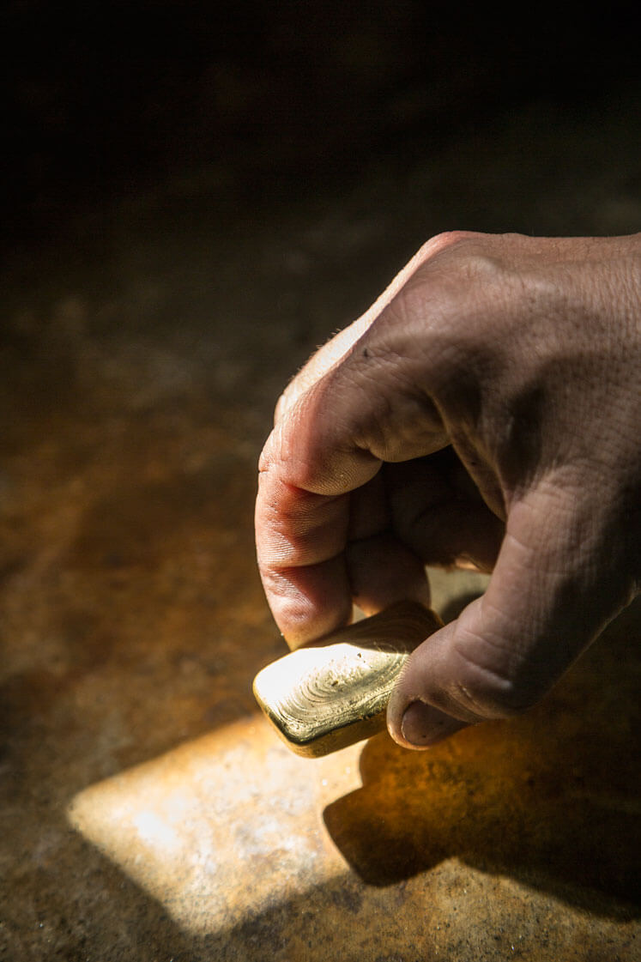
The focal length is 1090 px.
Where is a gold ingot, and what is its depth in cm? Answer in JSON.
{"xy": [341, 680], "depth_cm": 23.6}
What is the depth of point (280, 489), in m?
0.23
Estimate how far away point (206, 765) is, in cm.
25.8
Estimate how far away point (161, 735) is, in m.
0.27
